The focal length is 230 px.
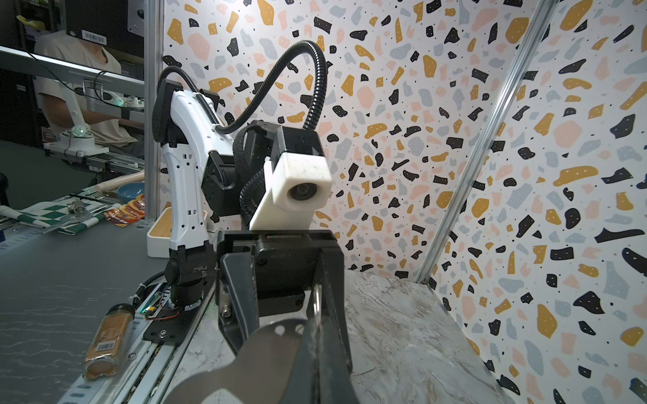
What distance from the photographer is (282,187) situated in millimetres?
133

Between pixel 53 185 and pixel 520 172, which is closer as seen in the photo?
pixel 520 172

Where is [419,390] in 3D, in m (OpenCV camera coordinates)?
(0.216, 0.380, 0.484)

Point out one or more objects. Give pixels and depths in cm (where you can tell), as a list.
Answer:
- flat grey keyring [266, 350]
- brown spice jar [109, 342]: 36.7 cm

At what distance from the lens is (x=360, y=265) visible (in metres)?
0.90

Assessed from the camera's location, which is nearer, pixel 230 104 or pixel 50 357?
pixel 50 357

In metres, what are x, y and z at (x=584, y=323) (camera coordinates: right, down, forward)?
(0.530, 0.230, 0.451)

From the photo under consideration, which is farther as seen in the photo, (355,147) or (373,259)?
(373,259)

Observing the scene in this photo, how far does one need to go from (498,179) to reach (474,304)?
0.36 m

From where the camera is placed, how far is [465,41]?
683 mm

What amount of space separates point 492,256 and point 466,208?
17.8 centimetres

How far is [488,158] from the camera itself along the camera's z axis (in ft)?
2.44

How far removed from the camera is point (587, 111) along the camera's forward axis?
1.705ft

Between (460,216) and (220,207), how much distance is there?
2.700 ft

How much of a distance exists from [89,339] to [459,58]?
3.591 feet

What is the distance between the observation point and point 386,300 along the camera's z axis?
0.72 metres

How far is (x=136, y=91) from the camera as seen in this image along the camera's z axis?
0.74 meters

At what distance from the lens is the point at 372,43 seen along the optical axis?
67.8 cm
